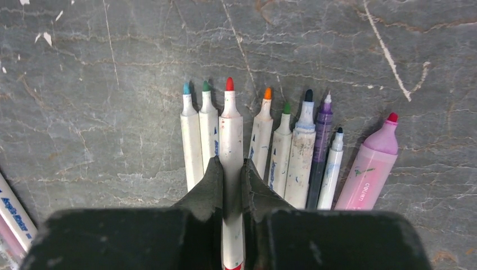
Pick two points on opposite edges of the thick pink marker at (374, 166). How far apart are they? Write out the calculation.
Real span ≈ 2.3 cm
Opposite edges: (356, 157), (389, 173)
Apparent span = √((389 − 356)² + (173 − 157)²) = 37 px
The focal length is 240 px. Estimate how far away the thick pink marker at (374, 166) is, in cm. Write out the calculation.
Distance from the camera = focal length × real span ÷ apparent span = 240 × 2.3 ÷ 37 = 14.9 cm
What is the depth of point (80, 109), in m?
0.173
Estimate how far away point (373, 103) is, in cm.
15.9
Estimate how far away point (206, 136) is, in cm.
16.5
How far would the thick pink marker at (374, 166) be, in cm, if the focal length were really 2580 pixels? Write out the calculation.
Distance from the camera = focal length × real span ÷ apparent span = 2580 × 2.3 ÷ 37 = 160.4 cm
